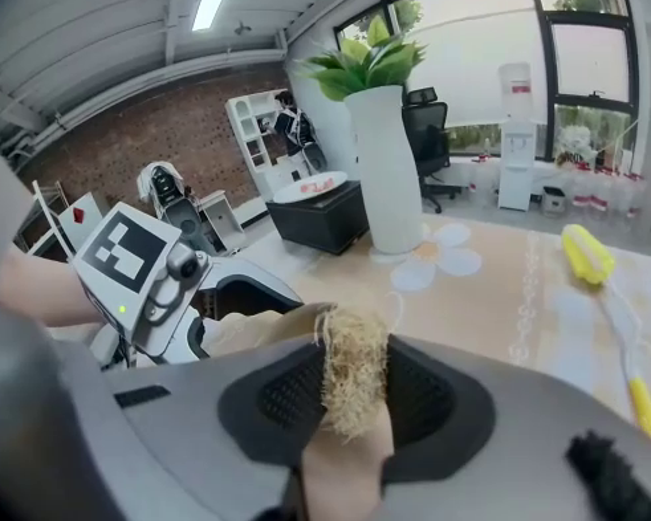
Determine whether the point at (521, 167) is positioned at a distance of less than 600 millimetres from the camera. No
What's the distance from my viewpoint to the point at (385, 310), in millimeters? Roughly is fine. 240 millimetres or so.
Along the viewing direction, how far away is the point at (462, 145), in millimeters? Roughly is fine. The depth is 1894 millimetres.
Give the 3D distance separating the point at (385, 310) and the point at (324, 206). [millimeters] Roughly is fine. Roughly 183 millimetres in a straight line.
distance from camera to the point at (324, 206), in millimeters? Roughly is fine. Around 311 millimetres.
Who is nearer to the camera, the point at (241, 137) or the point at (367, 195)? That's the point at (367, 195).
